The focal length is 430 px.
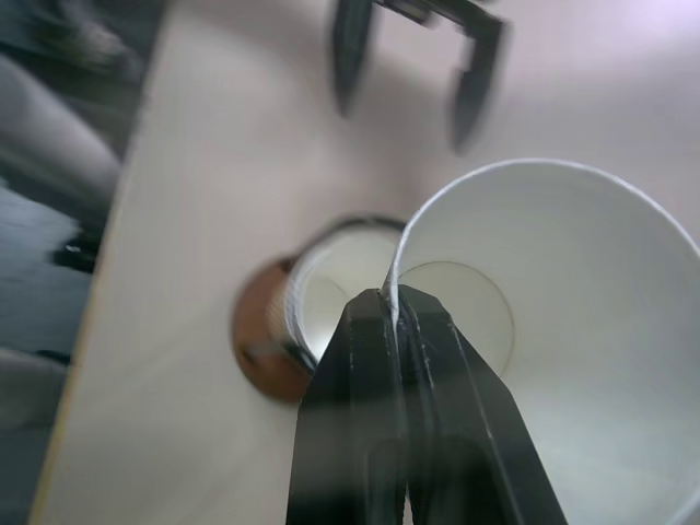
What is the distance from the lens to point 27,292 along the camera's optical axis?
33.33 inches

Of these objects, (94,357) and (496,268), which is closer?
(496,268)

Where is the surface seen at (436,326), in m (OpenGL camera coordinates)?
(0.016, -0.011, -0.073)

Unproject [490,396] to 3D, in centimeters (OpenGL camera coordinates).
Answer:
(2.2, -2.0, -6.3)

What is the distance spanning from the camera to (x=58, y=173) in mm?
445

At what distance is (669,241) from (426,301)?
0.054 meters

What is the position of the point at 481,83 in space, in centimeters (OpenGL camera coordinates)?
(7.1, 9.3, -22.3)

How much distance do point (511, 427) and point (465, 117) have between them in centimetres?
20.4

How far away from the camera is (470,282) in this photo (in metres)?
0.155

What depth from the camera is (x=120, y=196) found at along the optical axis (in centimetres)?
28.4

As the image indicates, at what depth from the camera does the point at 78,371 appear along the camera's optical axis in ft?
0.837

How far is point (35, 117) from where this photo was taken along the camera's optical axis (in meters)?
0.400

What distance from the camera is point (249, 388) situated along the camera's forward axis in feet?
0.934

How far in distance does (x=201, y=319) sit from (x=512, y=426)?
25.2 centimetres

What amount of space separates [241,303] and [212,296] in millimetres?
19

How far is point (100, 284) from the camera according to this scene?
26.9 centimetres

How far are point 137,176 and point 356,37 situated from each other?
0.177 meters

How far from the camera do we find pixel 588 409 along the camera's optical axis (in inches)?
4.66

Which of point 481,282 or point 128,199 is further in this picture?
point 128,199

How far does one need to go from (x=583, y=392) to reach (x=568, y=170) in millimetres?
70
